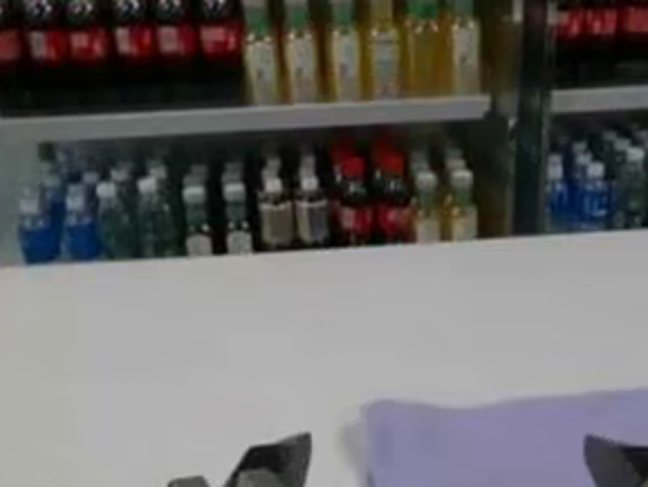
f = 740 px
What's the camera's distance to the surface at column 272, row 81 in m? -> 1.32 metres.
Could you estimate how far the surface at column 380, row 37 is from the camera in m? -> 1.30 metres.
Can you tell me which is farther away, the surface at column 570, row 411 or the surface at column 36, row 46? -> The surface at column 36, row 46.
